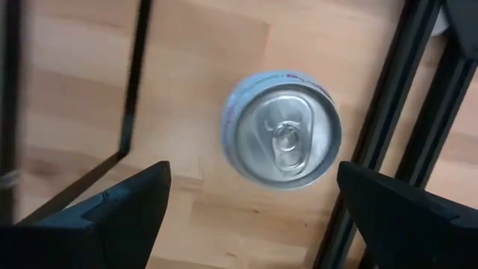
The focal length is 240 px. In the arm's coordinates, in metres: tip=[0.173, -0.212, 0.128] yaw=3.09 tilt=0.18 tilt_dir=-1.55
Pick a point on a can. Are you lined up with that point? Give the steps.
Can: at (282, 128)
Where the gripper would land: (258, 164)
Error right in the picture ~ 0.011 m
Error up in the picture ~ 0.019 m
Picture right, in the arm's axes = (cos(yaw), sin(yaw)) = (cos(3.09), sin(3.09)) = (-0.999, 0.052)
Picture up, in the arm's axes = (-sin(yaw), cos(yaw)) = (-0.052, -0.999)
Move = error right * picture right + error up * picture up = 0.011 * (-0.999, 0.052) + 0.019 * (-0.052, -0.999) = (-0.012, -0.018) m
Goal = tip + move = (0.173, -0.212) + (-0.012, -0.018) = (0.161, -0.230) m
Length of the move = sqrt((-0.012)**2 + (-0.018)**2) = 0.022 m
Lined up (within 0.02 m)? 0.022 >= 0.02, so no
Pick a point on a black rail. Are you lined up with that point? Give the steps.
Black rail: at (388, 134)
Where the gripper would land: (258, 164)
Error right in the picture ~ 0.136 m
Error up in the picture ~ -0.005 m, after correcting for the viewing angle (in raw pixels, the point is above the landing spot)
Picture right, in the arm's axes = (cos(yaw), sin(yaw)) = (cos(3.09), sin(3.09)) = (-0.999, 0.052)
Picture up, in the arm's axes = (-sin(yaw), cos(yaw)) = (-0.052, -0.999)
Move = error right * picture right + error up * picture up = 0.136 * (-0.999, 0.052) + (-0.005) * (-0.052, -0.999) = (-0.136, 0.012) m
Goal = tip + move = (0.173, -0.212) + (-0.136, 0.012) = (0.037, -0.200) m
Length of the move = sqrt((-0.136)**2 + 0.012**2) = 0.137 m
Lined up (within 0.02 m)? 0.137 >= 0.02, so no
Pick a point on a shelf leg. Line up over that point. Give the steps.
Shelf leg: at (131, 89)
Where the gripper would land: (258, 164)
Error right in the picture ~ -0.114 m
Error up in the picture ~ 0.037 m
Picture right, in the arm's axes = (cos(yaw), sin(yaw)) = (cos(3.09), sin(3.09)) = (-0.999, 0.052)
Picture up, in the arm's axes = (-sin(yaw), cos(yaw)) = (-0.052, -0.999)
Move = error right * picture right + error up * picture up = -0.114 * (-0.999, 0.052) + 0.037 * (-0.052, -0.999) = (0.112, -0.043) m
Goal = tip + move = (0.173, -0.212) + (0.112, -0.043) = (0.285, -0.255) m
Length of the move = sqrt(0.112**2 + (-0.043)**2) = 0.120 m
Already lined up (within 0.02 m)? 0.120 >= 0.02, so no
